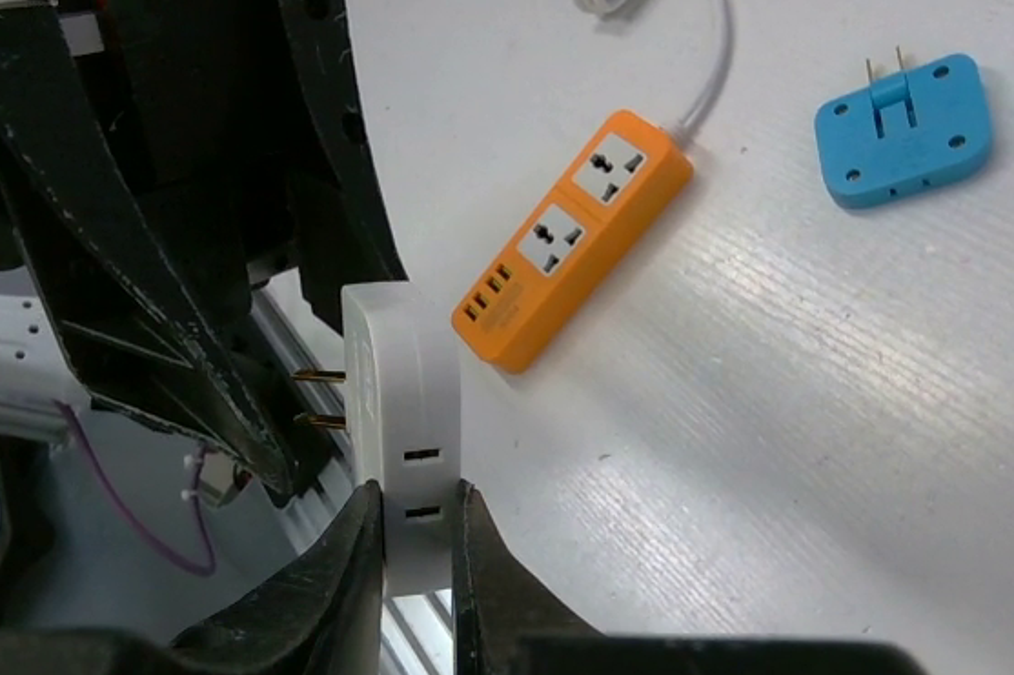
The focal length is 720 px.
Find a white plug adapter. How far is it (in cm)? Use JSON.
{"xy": [401, 388], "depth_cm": 13.5}
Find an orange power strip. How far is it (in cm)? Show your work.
Pixel: (632, 168)
Endpoints: (475, 352), (663, 132)
Size in pixels = sqrt((663 - 475)^2 + (352 - 132)^2) = 289 px
Physical size: about 15.7 cm
Depth = focal length * physical size / size in pixels = 720 * 15.7 / 289 = 39.1 cm
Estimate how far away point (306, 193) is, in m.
0.214
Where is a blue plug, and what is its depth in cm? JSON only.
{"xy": [911, 133], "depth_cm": 31.5}
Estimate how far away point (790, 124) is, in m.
0.366
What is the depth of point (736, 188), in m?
0.378
